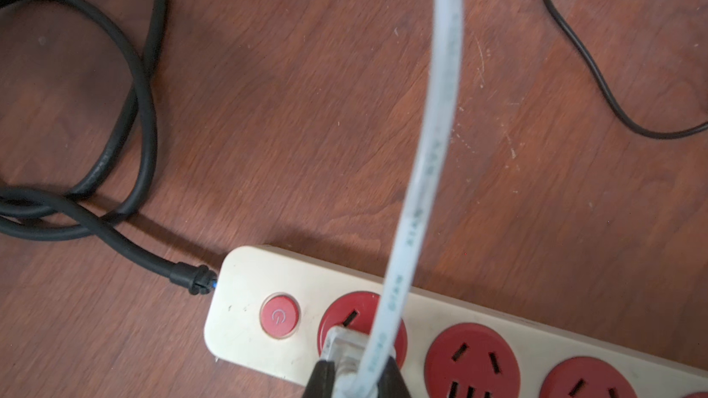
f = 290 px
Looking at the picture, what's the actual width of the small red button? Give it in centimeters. Roughly 1.6 centimetres.
